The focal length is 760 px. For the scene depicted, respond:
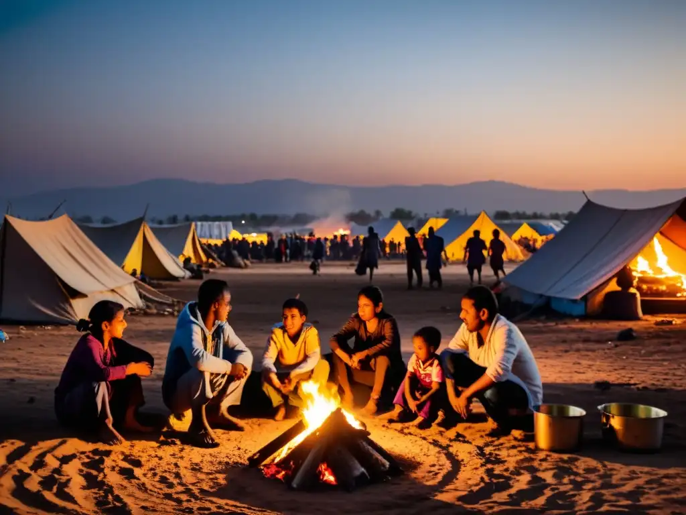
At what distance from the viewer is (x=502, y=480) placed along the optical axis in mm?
4445

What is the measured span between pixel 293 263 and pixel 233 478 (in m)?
33.5

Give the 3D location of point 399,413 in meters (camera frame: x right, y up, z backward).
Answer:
(0.45, -1.23, -5.99)

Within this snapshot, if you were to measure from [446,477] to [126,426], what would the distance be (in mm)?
2323

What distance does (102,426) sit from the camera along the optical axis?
5148 millimetres

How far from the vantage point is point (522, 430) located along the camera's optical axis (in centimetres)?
541

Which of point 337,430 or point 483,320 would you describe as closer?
point 337,430

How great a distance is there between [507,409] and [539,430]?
343mm

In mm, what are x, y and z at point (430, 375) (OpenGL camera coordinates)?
(670, -906, -5797)

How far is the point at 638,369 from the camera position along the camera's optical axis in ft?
26.8

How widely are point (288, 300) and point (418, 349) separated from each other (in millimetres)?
1095

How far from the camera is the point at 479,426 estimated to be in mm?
5773

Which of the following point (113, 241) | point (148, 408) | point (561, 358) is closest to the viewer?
point (148, 408)

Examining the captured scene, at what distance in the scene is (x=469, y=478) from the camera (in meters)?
4.51

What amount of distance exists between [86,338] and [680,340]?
314 inches

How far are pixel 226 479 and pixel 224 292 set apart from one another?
1366 millimetres

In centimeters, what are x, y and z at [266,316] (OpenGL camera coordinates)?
(-141, -108, -1388)

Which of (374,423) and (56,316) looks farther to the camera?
(56,316)

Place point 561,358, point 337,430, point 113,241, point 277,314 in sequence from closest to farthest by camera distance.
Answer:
point 337,430
point 561,358
point 277,314
point 113,241

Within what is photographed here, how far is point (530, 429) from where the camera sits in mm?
5418

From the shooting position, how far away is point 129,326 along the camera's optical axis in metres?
12.5

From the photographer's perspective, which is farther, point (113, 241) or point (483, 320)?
point (113, 241)

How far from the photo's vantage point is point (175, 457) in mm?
4922
